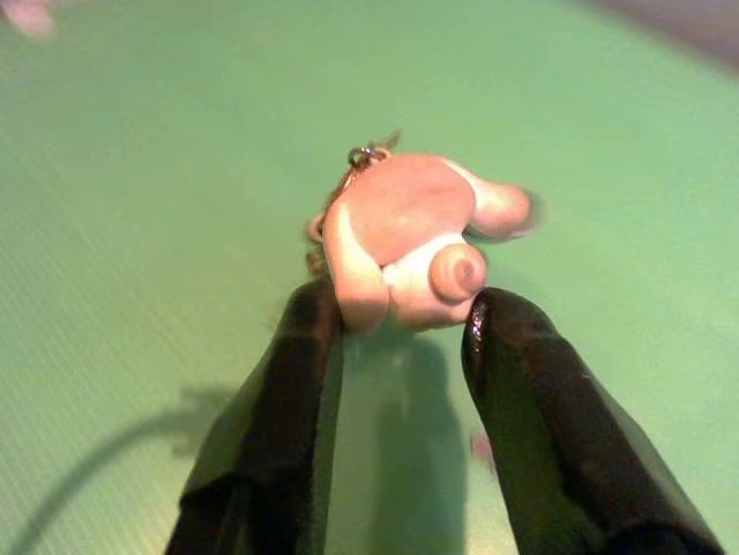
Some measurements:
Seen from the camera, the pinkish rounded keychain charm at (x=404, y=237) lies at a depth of 95mm.
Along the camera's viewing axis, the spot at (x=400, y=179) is 101mm out.
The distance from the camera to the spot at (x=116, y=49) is 259mm.
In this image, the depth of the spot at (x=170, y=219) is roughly 203mm.
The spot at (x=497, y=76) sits 253mm from the camera.
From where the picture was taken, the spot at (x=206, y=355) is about 174mm away.
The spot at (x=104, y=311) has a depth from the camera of 183mm.
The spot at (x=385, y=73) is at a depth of 252mm.
